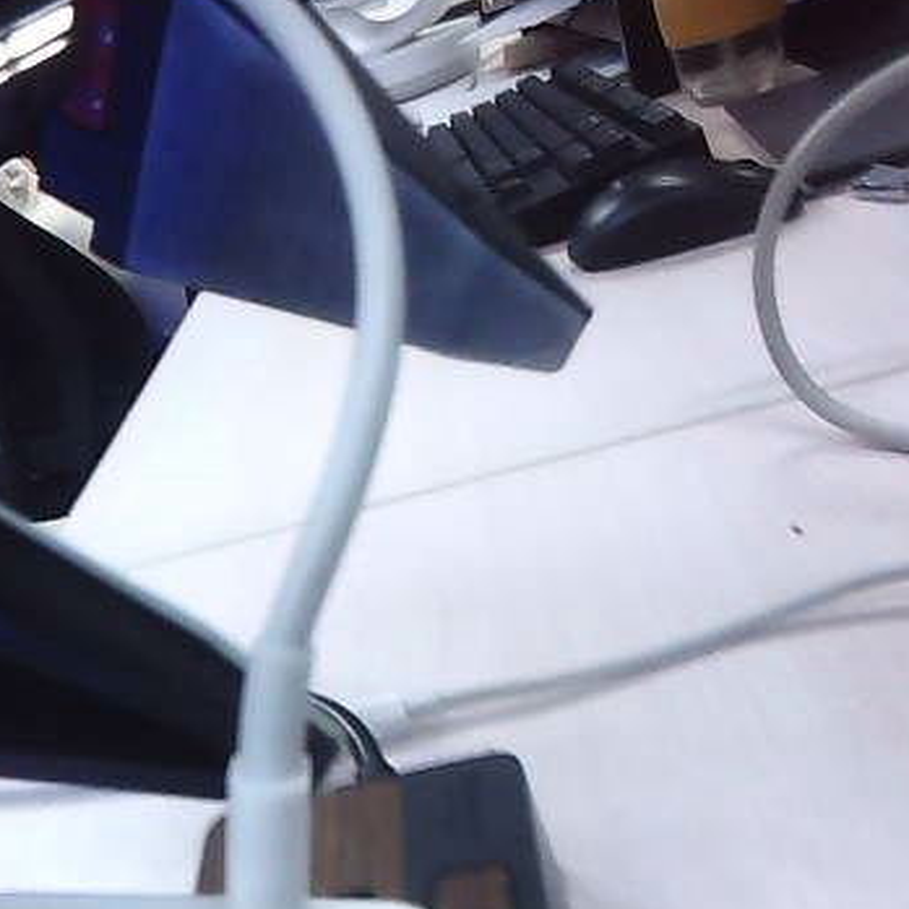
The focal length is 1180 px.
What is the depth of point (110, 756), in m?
0.111
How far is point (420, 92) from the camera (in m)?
1.341
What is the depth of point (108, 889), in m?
0.305
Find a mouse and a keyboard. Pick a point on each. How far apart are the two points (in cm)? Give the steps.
Mouse: pixel (662, 209), depth: about 58.3 cm
Keyboard: pixel (540, 147), depth: about 75.7 cm
Offset in the image plane: about 9.7 cm
Depth offset = 75.7 - 58.3 = 17.4 cm
Total distance = sqrt(offset in the image plane^2 + depth offset^2) = sqrt(9.7^2 + 17.4^2) = 19.9 cm
